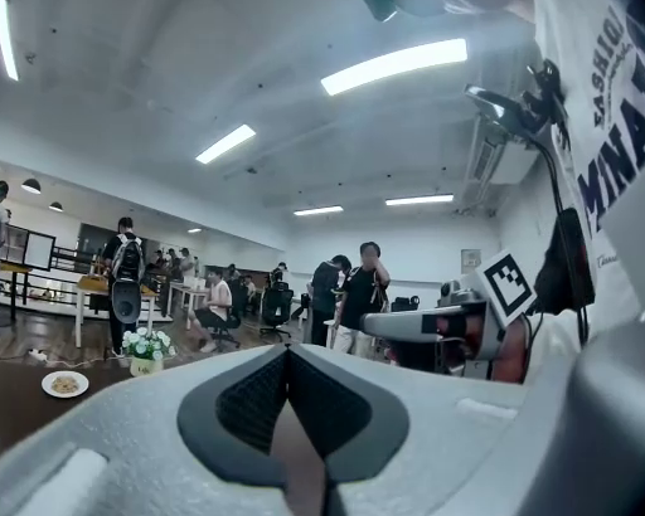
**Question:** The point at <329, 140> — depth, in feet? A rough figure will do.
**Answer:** About 10 ft from the camera.

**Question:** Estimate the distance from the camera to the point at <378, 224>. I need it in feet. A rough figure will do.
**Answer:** It's about 16 ft away.

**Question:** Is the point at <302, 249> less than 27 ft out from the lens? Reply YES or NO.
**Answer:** YES.

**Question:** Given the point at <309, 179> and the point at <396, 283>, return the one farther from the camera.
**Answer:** The point at <396, 283> is more distant.

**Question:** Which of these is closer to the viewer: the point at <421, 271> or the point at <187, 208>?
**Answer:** The point at <187, 208> is in front.

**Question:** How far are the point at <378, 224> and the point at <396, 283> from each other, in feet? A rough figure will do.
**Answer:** Somewhere around 5 ft.

